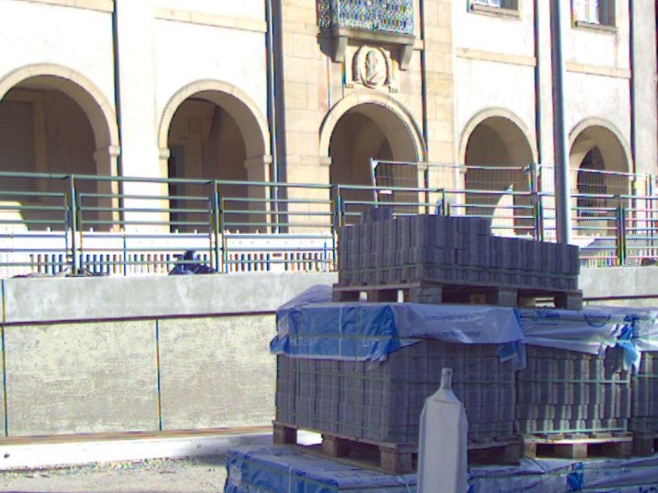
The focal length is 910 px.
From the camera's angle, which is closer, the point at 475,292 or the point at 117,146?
the point at 475,292

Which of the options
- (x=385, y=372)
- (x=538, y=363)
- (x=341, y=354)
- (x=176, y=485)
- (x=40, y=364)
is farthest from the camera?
(x=40, y=364)

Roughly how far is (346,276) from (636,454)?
6.33ft

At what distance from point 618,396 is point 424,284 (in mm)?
1427

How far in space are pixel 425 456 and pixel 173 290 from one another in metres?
7.92

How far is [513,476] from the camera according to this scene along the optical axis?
4.72 meters

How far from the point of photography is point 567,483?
4.95 meters

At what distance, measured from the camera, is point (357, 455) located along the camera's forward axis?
15.1 feet

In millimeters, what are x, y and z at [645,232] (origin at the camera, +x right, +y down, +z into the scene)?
(7416, -261, 22496)

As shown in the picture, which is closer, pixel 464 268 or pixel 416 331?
pixel 416 331

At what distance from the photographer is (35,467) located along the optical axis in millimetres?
9472

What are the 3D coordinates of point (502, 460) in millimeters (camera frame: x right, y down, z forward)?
(883, 1058, 4688)

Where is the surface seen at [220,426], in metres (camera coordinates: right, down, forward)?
(-1.40, 2.21, 11.34)

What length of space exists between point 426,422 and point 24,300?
7.55 meters

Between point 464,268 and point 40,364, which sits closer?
point 464,268

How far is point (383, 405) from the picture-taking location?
4.35 metres

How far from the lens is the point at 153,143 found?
16888 mm

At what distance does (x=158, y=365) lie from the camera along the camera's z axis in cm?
1141

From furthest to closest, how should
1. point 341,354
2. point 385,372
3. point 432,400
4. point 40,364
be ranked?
point 40,364
point 341,354
point 385,372
point 432,400

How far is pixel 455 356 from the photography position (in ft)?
15.1

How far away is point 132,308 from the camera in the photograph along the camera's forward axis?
11175 millimetres

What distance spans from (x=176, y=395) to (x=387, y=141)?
425 inches

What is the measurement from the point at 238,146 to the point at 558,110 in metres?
13.3
